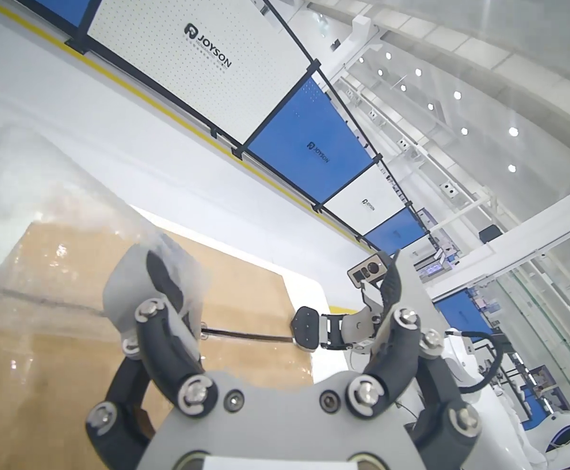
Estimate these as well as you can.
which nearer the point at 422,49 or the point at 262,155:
The point at 262,155.
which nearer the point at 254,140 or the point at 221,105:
The point at 221,105.
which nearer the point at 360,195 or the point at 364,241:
The point at 360,195.
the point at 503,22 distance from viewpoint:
3.02 m.
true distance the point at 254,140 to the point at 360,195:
1.89 m.
